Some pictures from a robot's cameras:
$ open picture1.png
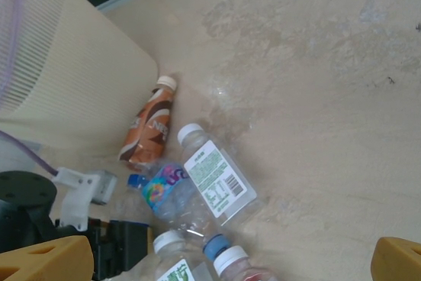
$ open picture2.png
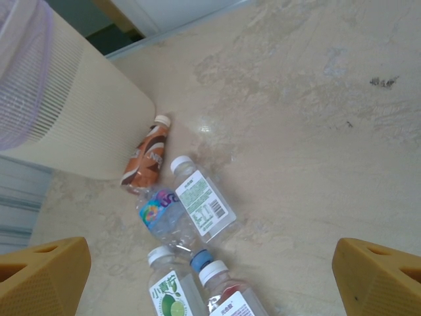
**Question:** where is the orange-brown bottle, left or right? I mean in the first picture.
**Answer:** Left

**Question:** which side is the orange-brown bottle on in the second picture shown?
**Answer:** Left

